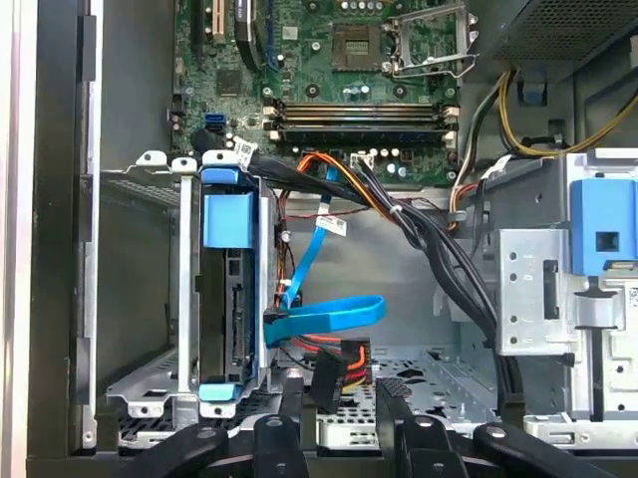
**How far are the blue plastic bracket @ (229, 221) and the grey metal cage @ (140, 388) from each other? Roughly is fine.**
10 cm

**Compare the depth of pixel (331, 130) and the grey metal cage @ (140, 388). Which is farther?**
Pixel (331, 130)

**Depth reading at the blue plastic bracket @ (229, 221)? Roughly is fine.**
19 cm

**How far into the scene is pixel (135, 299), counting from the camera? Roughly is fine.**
27 cm

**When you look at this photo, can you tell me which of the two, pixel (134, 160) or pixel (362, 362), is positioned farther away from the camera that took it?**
Pixel (134, 160)

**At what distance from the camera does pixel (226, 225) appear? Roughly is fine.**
19 cm

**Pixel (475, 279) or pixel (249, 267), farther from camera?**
Pixel (475, 279)

